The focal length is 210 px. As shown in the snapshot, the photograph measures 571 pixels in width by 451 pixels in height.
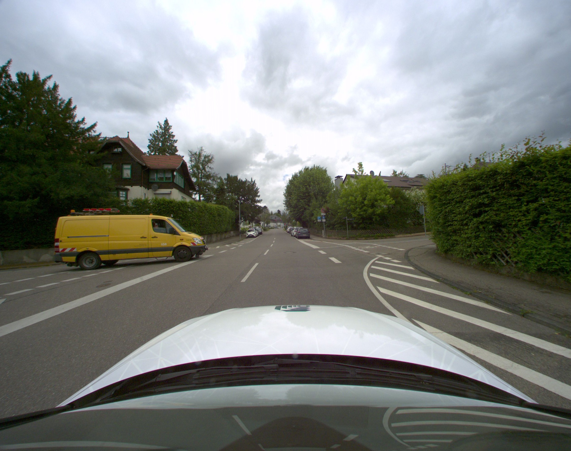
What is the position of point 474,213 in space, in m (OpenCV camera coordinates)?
(5.44, -0.32, 6.27)

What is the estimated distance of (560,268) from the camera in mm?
4330

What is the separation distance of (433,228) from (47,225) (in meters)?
24.4

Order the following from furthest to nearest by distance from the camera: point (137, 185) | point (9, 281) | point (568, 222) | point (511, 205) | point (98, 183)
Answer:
point (137, 185), point (98, 183), point (9, 281), point (511, 205), point (568, 222)

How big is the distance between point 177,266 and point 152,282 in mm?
2969

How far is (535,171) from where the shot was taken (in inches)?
177

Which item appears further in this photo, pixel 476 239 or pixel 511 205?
pixel 476 239

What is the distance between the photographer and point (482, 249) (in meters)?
6.00

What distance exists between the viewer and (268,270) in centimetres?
731

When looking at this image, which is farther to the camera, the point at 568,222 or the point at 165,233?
the point at 165,233

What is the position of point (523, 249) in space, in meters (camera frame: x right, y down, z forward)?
(5.31, 0.57, 4.84)

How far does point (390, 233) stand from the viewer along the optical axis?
2321cm

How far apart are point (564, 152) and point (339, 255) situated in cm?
777

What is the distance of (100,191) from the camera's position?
1621 cm

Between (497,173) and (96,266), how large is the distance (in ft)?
47.5

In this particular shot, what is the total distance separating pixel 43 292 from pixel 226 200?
31720 mm

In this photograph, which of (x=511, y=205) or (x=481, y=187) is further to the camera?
(x=481, y=187)

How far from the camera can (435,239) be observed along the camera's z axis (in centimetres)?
799

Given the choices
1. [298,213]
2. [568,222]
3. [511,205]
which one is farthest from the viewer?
[298,213]

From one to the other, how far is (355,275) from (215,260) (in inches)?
264

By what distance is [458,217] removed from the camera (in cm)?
671

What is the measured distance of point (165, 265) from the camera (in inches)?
374

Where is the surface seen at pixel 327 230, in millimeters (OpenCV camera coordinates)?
(5067, 891, 28900)
